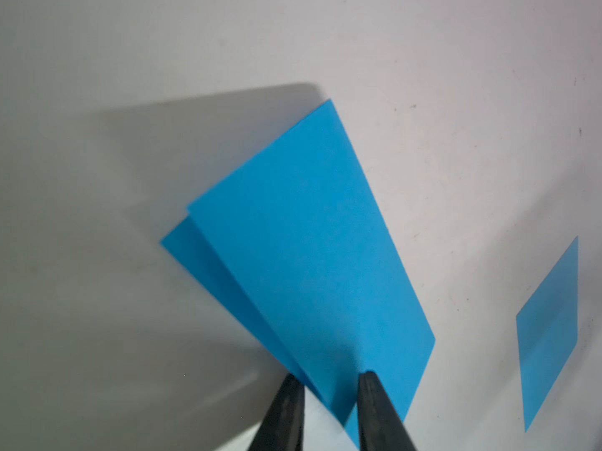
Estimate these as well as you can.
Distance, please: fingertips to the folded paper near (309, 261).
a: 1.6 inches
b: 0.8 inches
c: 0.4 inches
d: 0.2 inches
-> a
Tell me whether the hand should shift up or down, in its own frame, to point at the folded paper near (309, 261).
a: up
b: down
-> a
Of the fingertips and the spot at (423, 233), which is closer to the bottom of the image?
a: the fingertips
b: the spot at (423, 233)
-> a
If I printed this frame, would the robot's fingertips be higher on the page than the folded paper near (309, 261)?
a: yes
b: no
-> b
